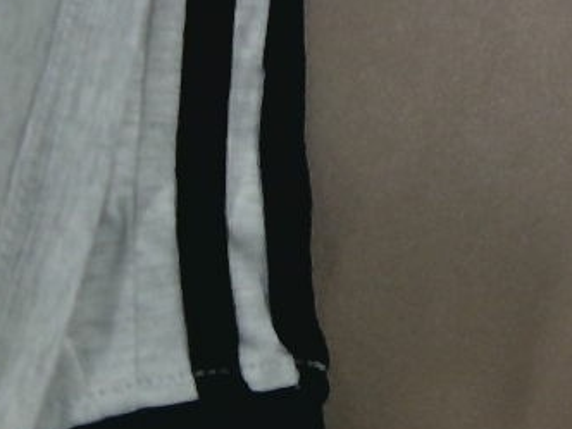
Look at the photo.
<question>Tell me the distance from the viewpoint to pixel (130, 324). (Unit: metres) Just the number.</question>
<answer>0.186</answer>
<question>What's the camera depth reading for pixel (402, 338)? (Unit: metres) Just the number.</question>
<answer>0.197</answer>
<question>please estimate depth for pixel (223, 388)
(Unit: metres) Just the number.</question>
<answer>0.185</answer>
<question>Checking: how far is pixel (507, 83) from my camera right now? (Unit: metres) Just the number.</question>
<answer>0.207</answer>
